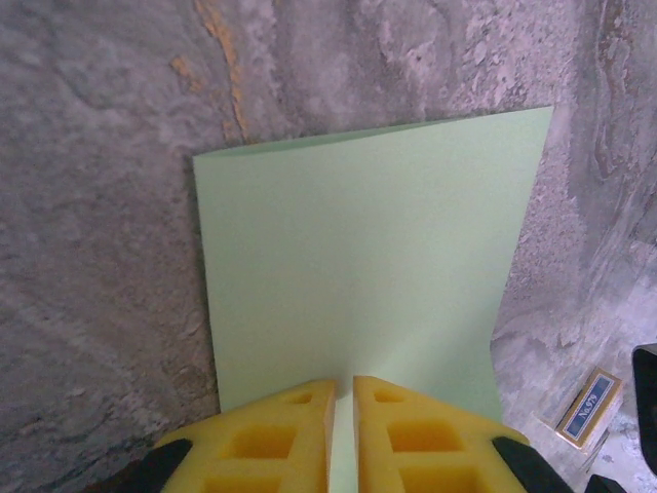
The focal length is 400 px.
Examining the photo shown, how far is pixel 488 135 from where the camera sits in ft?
0.30

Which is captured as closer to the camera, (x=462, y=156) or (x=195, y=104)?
(x=195, y=104)

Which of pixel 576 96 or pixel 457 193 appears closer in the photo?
pixel 457 193

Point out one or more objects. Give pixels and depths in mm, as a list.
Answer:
- sheet [370,267]: 83 mm

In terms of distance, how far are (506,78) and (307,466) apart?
0.09 m

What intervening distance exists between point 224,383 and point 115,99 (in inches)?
1.90

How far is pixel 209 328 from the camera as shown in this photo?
0.07m

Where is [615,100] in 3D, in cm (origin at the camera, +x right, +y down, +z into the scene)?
(9.2, -4.8, 13.0)

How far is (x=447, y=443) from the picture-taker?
2.67 inches

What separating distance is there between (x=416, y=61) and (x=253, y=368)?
0.203 feet

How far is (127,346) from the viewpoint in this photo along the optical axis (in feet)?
0.19

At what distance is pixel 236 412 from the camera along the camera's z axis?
0.07 m

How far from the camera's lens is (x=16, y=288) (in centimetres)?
4.5

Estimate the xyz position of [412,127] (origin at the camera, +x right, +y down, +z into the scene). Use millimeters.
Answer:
(15, -22, 75)

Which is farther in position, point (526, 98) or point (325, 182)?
point (526, 98)

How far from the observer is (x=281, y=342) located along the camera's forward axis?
0.07 meters

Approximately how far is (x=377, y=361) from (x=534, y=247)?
0.07m

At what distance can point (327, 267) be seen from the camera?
2.94 inches
